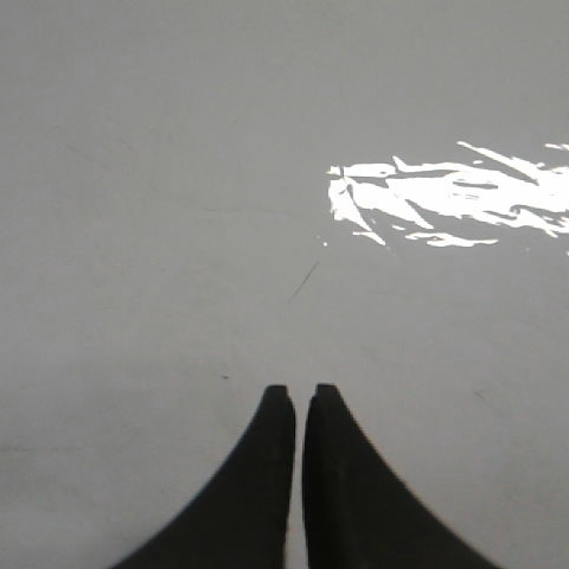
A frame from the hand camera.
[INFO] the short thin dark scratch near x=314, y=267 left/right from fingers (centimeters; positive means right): 0.5
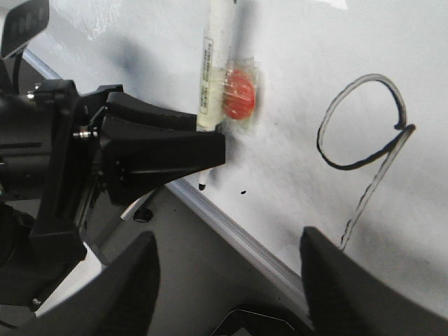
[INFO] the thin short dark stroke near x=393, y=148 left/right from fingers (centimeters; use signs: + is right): 7.9
